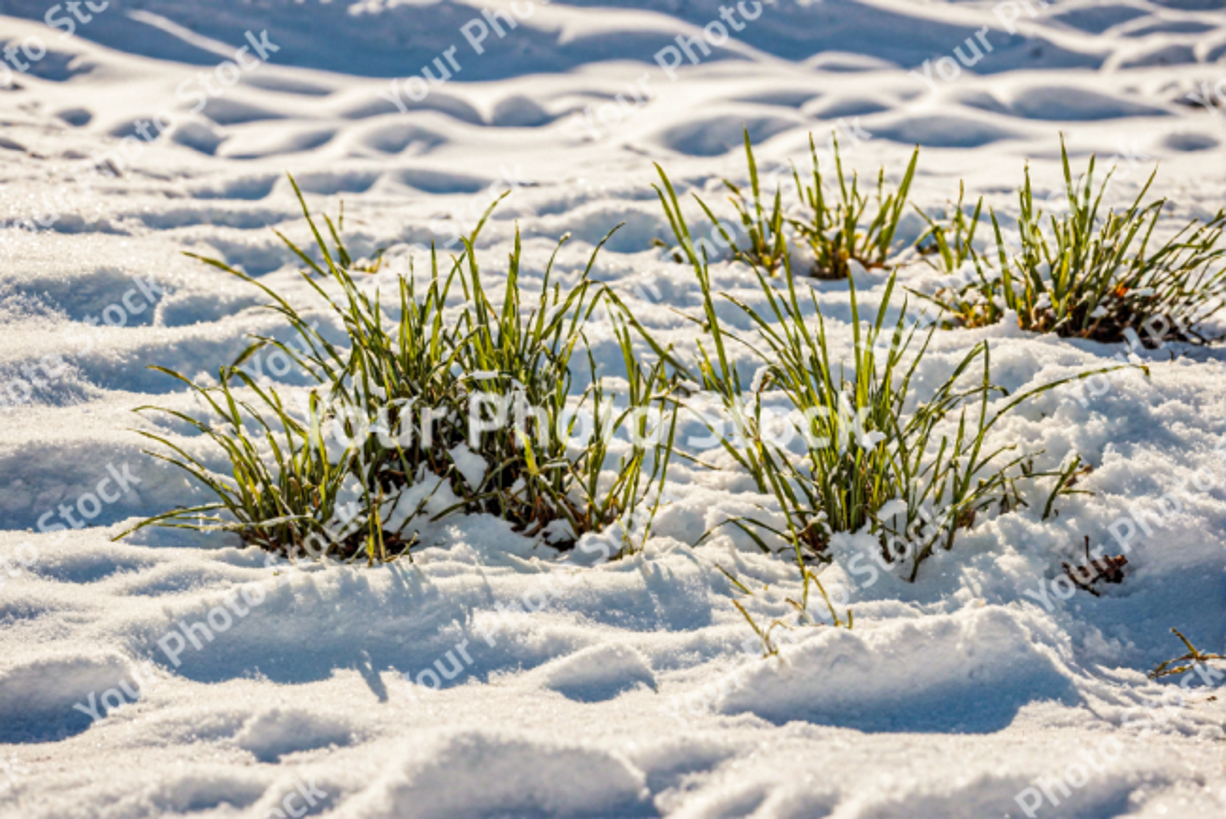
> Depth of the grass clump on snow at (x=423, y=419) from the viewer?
0.751 m
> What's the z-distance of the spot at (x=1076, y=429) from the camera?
0.782 m
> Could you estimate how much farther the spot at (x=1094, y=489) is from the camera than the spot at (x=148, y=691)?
0.149 m
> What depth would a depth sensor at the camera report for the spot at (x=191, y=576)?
0.675 m
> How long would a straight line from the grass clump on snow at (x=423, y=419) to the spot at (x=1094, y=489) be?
0.436 m
